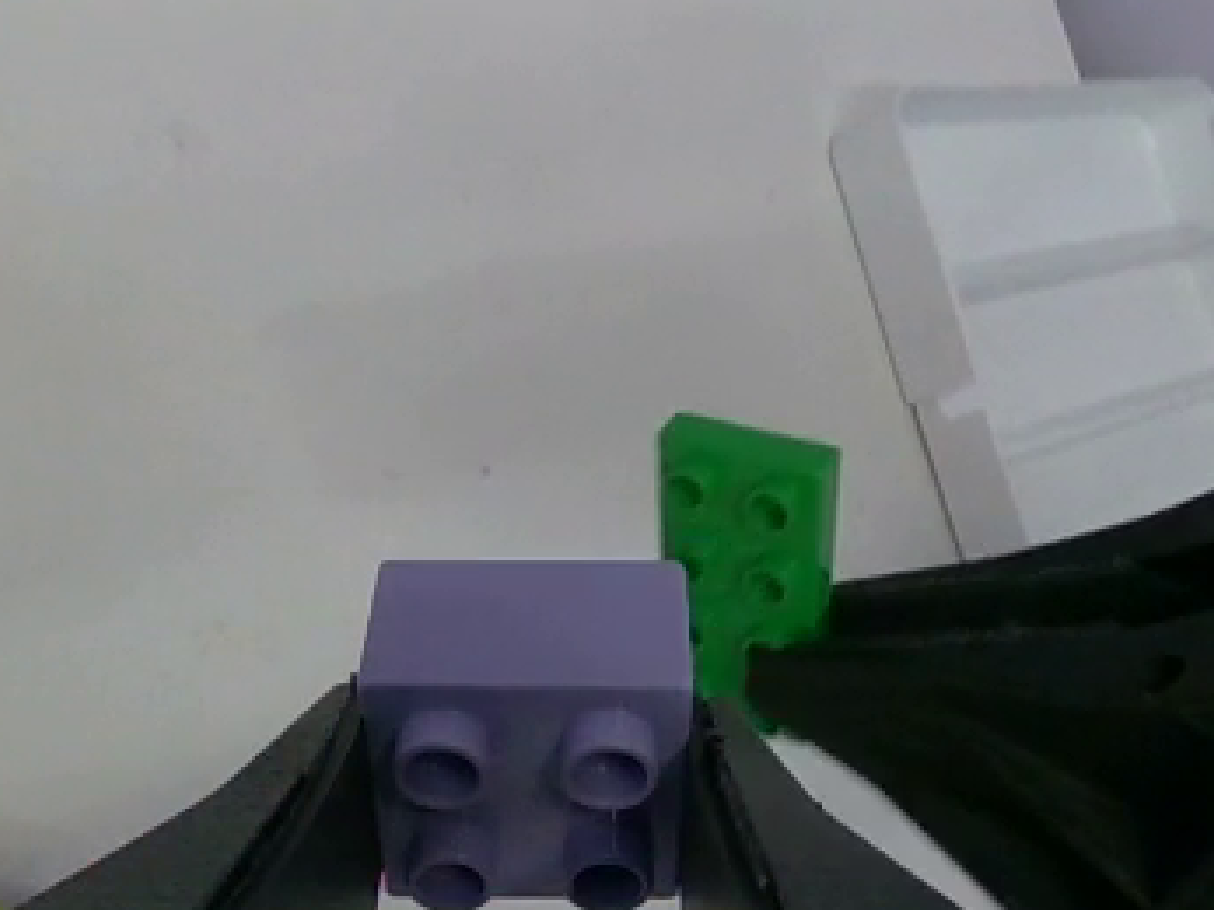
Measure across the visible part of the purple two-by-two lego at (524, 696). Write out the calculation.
Physical size ≈ 3.5 cm
Edge pixels: (524, 561), (524, 897)
Size in pixels = 897 - 561 = 336 px
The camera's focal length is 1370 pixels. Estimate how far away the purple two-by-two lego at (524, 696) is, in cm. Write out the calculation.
Depth = focal length * physical size / size in pixels = 1370 * 3.5 / 336 = 14.3 cm
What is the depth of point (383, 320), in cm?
48.2
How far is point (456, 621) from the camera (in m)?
0.14
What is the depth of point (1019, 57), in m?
0.72
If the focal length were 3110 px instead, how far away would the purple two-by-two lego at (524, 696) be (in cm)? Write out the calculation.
Depth = focal length * physical size / size in pixels = 3110 * 3.5 / 336 = 32.4 cm
